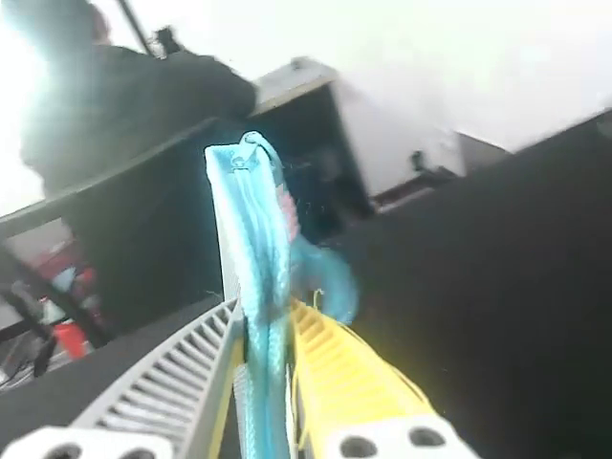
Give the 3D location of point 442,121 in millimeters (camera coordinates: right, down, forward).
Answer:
(527, -365, 1562)

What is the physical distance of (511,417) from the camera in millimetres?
324

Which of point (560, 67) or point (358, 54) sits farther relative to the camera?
point (358, 54)

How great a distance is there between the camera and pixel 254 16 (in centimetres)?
160.6

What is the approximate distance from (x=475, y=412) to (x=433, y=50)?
4.340 feet

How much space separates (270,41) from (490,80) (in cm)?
82.0

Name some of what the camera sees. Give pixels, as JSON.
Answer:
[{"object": "white wall", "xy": [449, 48]}, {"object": "dark cabinet", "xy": [311, 144]}]

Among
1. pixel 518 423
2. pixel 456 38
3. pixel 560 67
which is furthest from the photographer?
pixel 456 38

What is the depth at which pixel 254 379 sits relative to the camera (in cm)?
11.6

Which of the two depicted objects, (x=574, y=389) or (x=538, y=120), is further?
(x=538, y=120)

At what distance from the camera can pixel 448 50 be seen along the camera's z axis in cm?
133.2

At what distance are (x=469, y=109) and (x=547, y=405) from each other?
1198mm

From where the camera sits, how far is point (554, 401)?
32.1 cm

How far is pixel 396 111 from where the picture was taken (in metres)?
1.631

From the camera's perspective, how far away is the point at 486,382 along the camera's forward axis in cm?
35.2

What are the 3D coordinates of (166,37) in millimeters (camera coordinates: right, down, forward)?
(-385, -558, 1310)

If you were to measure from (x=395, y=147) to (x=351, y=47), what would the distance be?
1.333 ft

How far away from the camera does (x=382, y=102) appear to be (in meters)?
1.630
